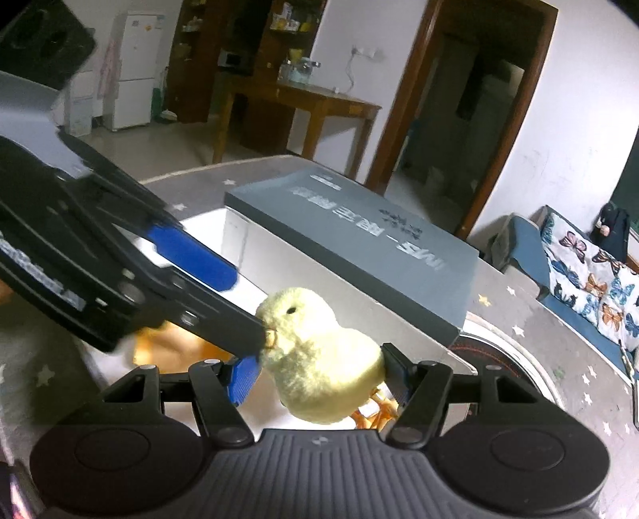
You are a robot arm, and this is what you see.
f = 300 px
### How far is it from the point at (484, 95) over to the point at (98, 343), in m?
3.890m

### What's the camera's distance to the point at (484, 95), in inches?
102.3in

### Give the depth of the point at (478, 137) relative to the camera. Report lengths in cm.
282.9cm

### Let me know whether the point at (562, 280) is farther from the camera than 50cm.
Yep

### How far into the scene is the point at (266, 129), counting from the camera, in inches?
97.0in

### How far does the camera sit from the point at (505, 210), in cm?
165.5cm

